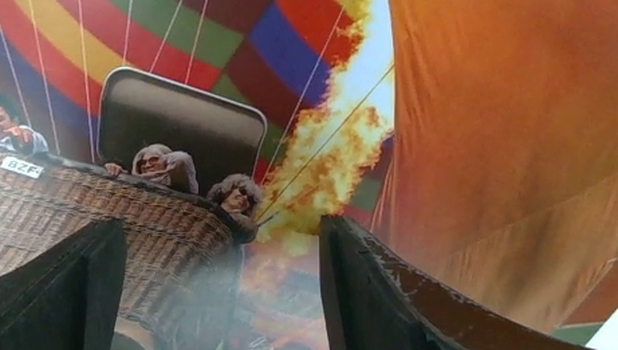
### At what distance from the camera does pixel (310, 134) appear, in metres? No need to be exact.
About 0.15 m from the camera.

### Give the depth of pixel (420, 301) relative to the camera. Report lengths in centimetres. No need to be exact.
9 cm from the camera.

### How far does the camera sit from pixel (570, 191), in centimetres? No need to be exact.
Close to 17 cm.

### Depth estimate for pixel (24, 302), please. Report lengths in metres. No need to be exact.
0.09 m or so.

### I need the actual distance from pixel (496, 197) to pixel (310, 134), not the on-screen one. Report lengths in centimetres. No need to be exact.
They're about 6 cm apart.

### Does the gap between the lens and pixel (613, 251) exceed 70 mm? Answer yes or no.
Yes.

